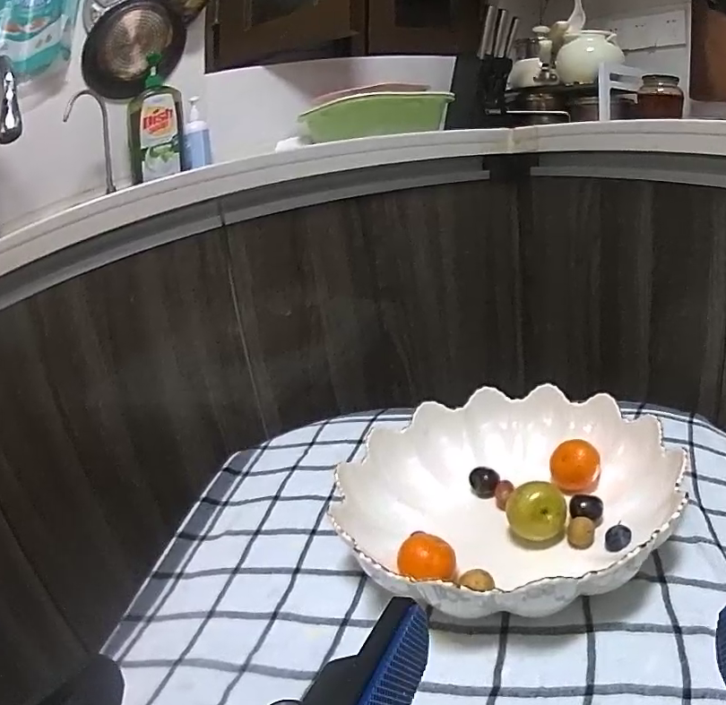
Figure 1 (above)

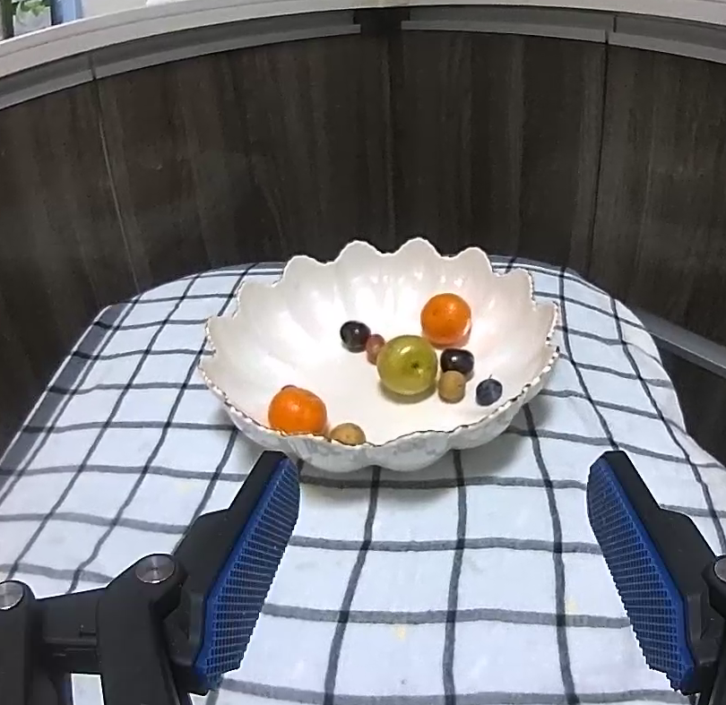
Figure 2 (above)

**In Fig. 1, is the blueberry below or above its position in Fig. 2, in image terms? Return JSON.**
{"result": "below"}

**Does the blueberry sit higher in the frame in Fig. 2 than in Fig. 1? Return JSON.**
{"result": "yes"}

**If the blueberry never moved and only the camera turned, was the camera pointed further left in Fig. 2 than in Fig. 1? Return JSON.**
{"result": "no"}

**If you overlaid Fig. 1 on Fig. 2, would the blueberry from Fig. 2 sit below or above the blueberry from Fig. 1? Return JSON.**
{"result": "above"}

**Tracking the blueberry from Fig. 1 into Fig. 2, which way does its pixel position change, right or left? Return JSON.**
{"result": "left"}

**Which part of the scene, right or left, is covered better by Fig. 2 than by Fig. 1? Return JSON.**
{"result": "right"}

